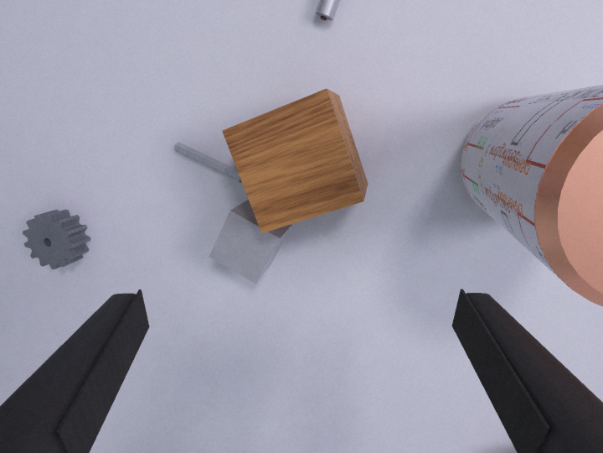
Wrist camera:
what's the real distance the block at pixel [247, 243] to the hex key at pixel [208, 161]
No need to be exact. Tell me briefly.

Straight-line distance, the block at pixel [247, 243] to the hex key at pixel [208, 161]: 6 cm.

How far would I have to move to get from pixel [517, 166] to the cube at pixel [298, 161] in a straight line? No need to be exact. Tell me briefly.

From pixel [517, 166] to the cube at pixel [298, 161] it is 9 cm.

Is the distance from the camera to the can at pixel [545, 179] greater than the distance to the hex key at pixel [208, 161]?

No.

